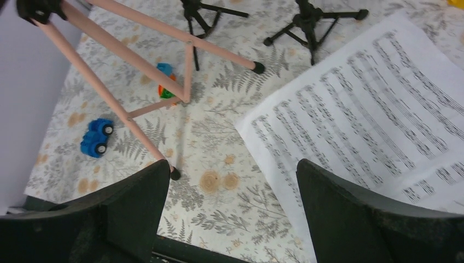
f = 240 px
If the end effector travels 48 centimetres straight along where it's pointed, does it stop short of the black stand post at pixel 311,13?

no

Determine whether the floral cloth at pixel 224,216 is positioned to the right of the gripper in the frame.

no

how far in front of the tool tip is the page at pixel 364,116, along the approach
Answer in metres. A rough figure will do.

In the pointing direction, the distance still to close between the jaws and the page at pixel 364,116 is 0.16 metres.

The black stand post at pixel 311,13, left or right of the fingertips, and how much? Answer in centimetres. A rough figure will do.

The lateral offset of the black stand post at pixel 311,13 from the gripper fingertips is 11 centimetres right.

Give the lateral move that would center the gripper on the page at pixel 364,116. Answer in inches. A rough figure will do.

The left/right displacement of the page at pixel 364,116 relative to the tool tip is 7 inches right.

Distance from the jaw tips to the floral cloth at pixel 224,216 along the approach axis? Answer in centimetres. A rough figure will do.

The approach depth from the fingertips to the floral cloth at pixel 224,216 is about 6 centimetres.

